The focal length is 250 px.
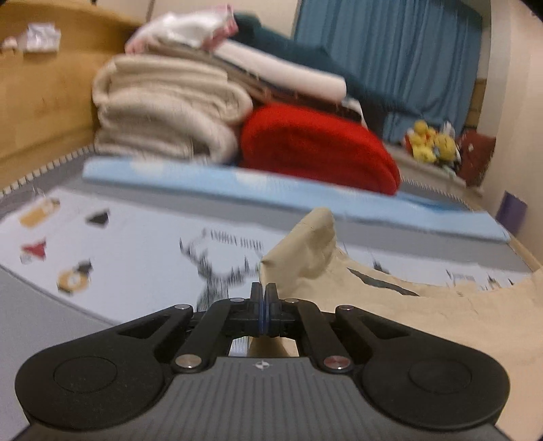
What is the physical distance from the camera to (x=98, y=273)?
34.7 cm

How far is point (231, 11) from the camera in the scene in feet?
2.401

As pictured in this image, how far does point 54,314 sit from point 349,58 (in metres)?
2.186

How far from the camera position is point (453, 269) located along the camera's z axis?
0.554 m

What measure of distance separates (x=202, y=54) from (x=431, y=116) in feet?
6.569

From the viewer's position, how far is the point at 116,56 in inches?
30.73

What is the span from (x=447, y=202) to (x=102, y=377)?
4.983 feet

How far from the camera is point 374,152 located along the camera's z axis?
76.2cm

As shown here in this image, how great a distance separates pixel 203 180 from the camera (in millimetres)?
692

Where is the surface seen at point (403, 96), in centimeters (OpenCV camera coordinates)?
(114.5, -107.8, 165.6)

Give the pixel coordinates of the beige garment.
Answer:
[418,317]

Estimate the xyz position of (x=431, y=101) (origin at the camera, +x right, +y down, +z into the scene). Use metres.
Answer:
(1.443, -1.095, 1.643)

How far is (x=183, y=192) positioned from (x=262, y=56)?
589 millimetres

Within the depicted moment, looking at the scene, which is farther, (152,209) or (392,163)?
(392,163)

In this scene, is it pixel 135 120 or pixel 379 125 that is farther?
pixel 379 125

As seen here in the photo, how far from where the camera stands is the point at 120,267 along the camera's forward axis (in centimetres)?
37.3

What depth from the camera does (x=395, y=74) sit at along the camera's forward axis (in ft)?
5.139

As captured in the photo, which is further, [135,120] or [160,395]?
[135,120]
